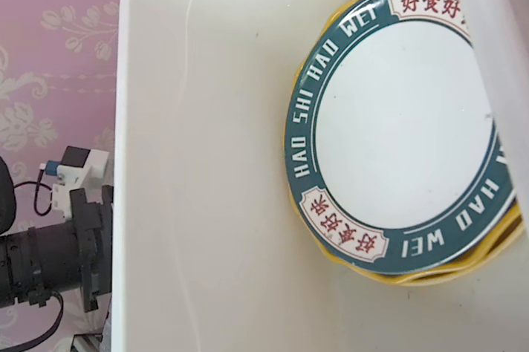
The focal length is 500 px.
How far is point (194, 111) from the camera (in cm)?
36.4
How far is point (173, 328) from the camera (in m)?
0.29
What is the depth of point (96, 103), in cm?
67.3
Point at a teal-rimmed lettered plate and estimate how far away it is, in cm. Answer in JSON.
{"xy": [397, 171], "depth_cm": 32.6}
